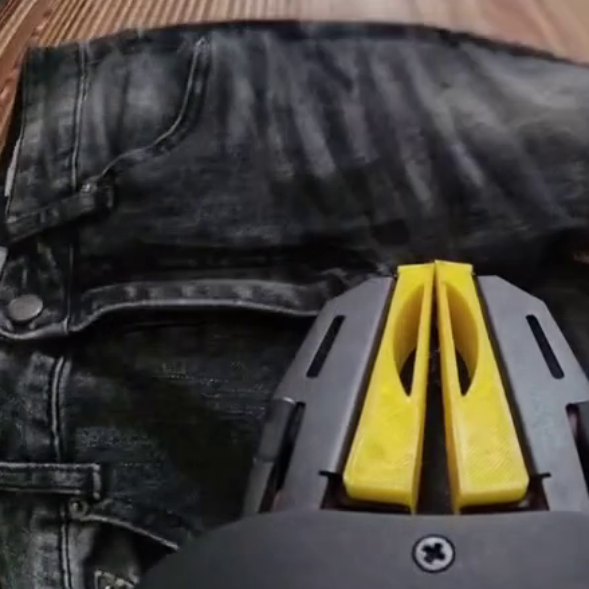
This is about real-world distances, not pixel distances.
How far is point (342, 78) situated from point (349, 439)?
0.975ft

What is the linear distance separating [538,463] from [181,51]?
35.5cm

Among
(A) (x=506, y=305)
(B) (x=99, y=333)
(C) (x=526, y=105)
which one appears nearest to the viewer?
(A) (x=506, y=305)

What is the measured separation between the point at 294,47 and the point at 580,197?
0.288 meters

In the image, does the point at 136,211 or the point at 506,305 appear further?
the point at 136,211

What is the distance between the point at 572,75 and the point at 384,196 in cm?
35.3

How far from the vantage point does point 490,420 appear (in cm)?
6.7

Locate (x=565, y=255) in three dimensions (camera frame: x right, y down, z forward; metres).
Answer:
(0.225, -0.031, 0.261)

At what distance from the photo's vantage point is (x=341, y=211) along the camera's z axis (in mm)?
251

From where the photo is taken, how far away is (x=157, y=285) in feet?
0.745

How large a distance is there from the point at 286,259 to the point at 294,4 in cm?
28.6

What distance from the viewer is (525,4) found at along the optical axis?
39.9cm

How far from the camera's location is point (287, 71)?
287 mm

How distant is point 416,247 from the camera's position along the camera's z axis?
0.824 feet

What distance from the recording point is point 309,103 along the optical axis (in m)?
0.276

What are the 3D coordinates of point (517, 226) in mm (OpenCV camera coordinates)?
(163, -51, 244)

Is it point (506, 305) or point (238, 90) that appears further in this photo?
point (238, 90)

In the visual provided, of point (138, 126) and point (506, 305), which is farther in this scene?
point (138, 126)

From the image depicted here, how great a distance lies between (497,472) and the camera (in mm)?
58

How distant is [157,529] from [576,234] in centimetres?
36.4

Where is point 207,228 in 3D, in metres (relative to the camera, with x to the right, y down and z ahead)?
(-0.054, -0.039, 0.234)

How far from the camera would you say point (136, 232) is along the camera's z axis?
0.753 ft

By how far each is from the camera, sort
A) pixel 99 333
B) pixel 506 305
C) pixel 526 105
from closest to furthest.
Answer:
1. pixel 506 305
2. pixel 99 333
3. pixel 526 105
